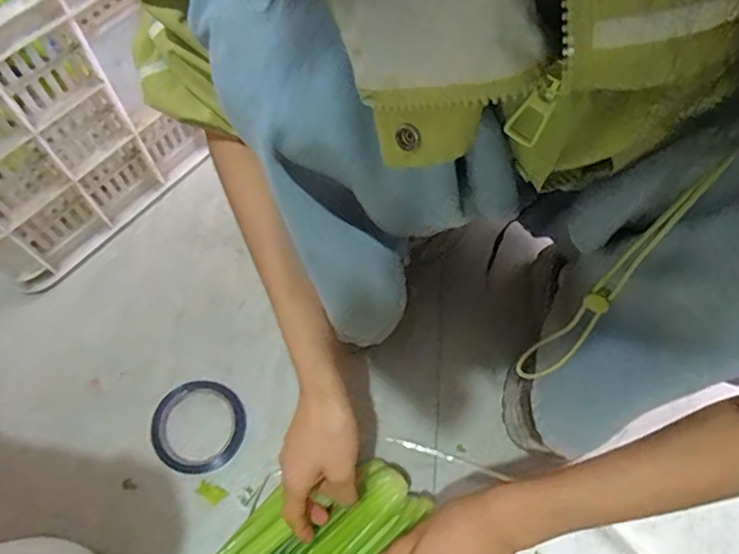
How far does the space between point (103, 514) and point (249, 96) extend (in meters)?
0.51

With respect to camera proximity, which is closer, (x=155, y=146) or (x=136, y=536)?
(x=136, y=536)

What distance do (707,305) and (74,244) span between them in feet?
2.19

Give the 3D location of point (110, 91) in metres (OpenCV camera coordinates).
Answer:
(-0.266, -0.190, 0.567)

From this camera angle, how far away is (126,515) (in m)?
0.57

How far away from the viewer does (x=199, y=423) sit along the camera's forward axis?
1.984 ft

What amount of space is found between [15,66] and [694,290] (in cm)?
53.8

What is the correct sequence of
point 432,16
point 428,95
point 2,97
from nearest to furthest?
point 432,16 < point 428,95 < point 2,97

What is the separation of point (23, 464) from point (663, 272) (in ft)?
2.11

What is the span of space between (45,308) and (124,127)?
0.774 feet

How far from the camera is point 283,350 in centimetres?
64.7

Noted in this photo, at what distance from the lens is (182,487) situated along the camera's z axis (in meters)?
0.58

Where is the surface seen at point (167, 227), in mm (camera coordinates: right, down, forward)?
(-261, -64, 710)

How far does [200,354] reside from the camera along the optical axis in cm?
64.1

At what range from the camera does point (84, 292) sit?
664 mm

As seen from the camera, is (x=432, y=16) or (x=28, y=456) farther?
(x=28, y=456)

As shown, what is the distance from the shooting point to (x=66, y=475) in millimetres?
587

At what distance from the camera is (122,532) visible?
559 mm

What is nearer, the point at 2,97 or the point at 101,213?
the point at 2,97

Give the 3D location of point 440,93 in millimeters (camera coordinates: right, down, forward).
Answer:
(26, -68, 203)

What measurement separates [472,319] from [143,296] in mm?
397

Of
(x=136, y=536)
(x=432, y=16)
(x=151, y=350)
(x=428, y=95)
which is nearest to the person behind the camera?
(x=432, y=16)

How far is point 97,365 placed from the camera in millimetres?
631
